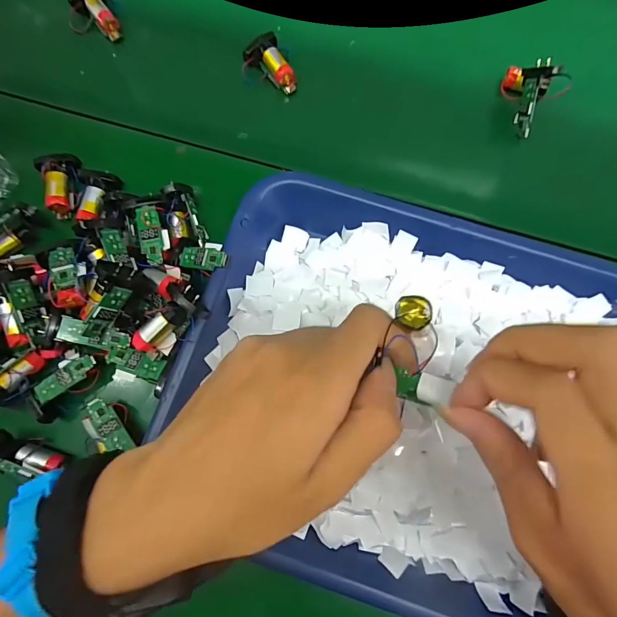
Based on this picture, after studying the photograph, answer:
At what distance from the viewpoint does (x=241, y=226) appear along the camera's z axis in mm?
268

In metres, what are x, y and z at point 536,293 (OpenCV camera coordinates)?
(0.170, -0.011, 0.281)

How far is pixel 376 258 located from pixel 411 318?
0.135 meters

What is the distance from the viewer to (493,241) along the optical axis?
0.864 ft

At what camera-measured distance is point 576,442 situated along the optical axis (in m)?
0.117

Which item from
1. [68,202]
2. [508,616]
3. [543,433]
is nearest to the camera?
[543,433]

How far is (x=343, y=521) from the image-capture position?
0.781 feet

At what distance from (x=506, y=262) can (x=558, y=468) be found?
18.6cm

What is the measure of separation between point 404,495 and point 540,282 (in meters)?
0.180

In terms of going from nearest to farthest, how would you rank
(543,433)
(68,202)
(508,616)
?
1. (543,433)
2. (508,616)
3. (68,202)

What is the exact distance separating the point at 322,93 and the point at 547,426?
17.29 inches

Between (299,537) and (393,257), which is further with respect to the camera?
(393,257)

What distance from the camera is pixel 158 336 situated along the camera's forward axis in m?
0.244

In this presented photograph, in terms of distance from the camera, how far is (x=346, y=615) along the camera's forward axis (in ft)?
0.990

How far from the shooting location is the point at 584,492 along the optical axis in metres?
0.114

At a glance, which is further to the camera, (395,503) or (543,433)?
(395,503)

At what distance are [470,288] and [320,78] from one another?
316mm

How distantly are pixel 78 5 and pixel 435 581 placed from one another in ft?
1.772

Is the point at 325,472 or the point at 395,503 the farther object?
the point at 395,503

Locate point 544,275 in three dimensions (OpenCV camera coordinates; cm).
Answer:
(17.1, -2.4, 27.2)

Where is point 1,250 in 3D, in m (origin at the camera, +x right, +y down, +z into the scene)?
(-0.232, -0.044, 0.284)

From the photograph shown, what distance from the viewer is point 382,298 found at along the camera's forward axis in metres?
0.276

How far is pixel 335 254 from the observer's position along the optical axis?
0.287 m
